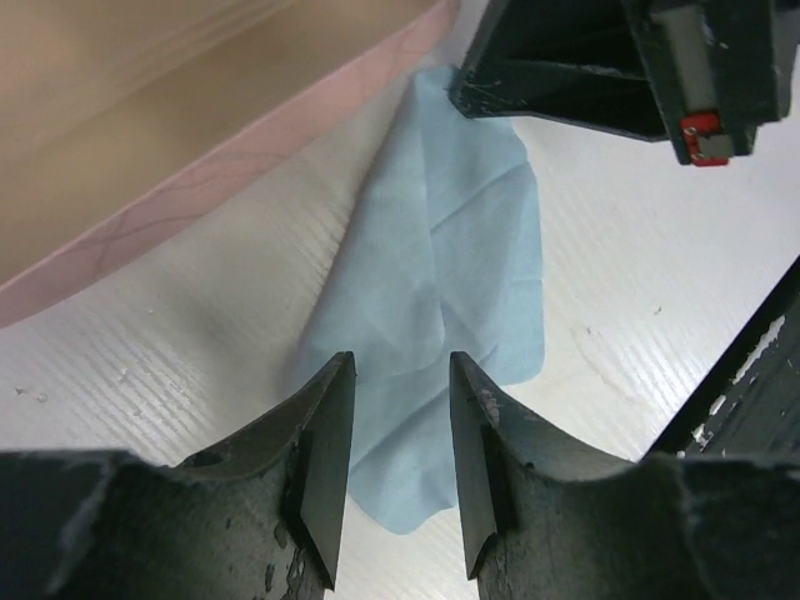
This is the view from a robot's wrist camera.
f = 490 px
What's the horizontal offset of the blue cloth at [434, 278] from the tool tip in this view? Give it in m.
Right 0.013 metres.
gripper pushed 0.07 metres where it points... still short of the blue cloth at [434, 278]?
No.
